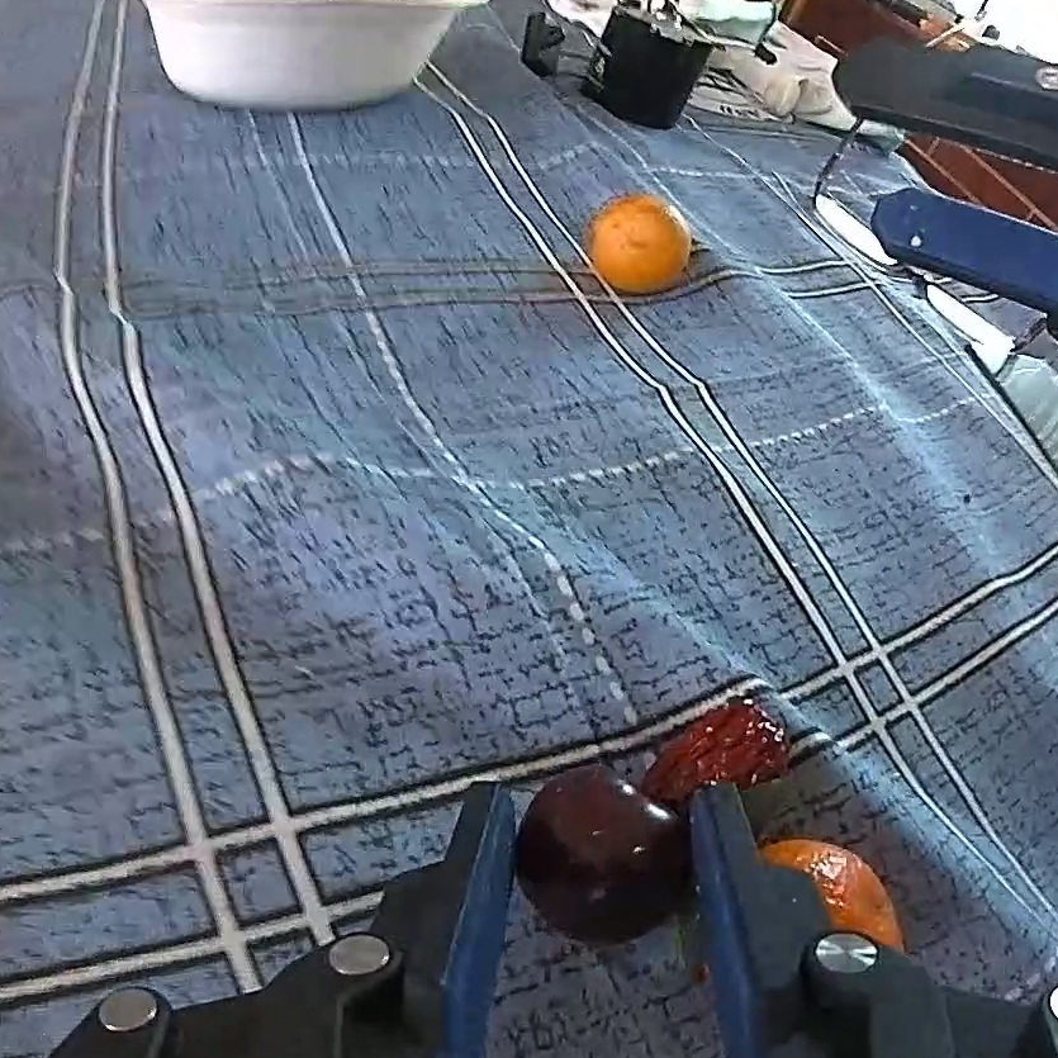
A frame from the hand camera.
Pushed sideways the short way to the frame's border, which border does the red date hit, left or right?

right

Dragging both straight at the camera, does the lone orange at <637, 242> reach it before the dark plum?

no

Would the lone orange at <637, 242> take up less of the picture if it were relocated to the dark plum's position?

no

